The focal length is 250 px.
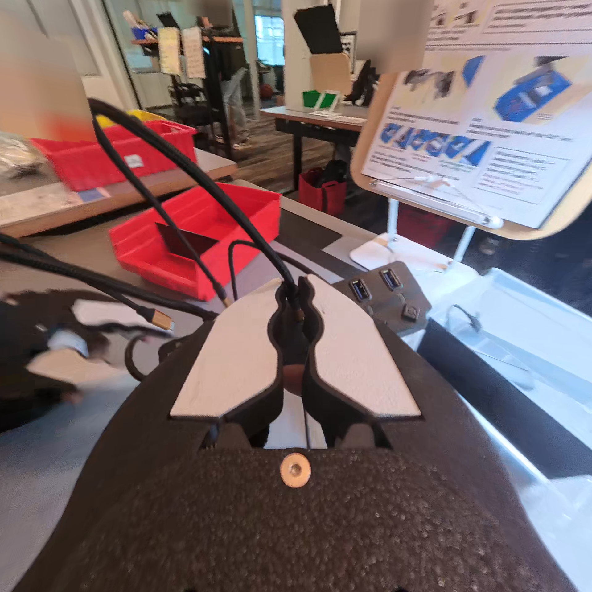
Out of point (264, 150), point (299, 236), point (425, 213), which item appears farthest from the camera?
point (264, 150)

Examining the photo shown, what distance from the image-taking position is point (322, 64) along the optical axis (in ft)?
5.700

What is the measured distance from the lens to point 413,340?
353 millimetres

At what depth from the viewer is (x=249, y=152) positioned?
376.3cm

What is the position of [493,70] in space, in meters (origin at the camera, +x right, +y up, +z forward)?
(0.262, 0.299, 0.329)

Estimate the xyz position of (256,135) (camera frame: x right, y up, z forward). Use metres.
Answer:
(-0.711, 2.925, 4.526)

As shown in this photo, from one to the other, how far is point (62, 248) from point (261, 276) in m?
0.505

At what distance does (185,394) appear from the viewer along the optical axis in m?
0.068

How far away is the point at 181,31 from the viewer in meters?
2.242

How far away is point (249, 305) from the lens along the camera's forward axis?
0.104 meters

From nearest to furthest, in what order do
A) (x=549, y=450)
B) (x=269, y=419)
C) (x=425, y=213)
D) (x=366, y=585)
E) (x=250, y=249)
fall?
(x=366, y=585) < (x=269, y=419) < (x=549, y=450) < (x=250, y=249) < (x=425, y=213)

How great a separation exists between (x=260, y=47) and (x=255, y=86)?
2.436ft

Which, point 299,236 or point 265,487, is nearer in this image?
point 265,487

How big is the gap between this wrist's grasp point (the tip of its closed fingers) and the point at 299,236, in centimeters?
50.6

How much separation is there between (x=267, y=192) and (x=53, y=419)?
0.529 metres

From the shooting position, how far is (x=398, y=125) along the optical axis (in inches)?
16.39

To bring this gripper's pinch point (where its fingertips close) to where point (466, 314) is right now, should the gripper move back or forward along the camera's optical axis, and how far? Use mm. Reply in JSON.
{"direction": "forward", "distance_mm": 226}

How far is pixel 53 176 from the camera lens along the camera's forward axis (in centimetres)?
81.0

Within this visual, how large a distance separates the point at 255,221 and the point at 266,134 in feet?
16.373

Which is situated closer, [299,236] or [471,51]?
[471,51]

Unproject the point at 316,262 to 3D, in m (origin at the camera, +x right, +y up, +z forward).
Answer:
(0.045, 0.074, 0.549)

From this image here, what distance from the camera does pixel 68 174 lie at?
2.203ft

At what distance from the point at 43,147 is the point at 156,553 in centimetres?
104.3

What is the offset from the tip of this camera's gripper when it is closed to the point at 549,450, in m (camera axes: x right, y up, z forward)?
(0.253, -0.162, 0.103)

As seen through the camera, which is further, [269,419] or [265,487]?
[269,419]

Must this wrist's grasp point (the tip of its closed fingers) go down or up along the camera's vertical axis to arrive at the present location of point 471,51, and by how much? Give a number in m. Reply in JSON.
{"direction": "up", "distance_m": 0.328}

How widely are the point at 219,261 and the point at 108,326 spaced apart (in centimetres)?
21.4
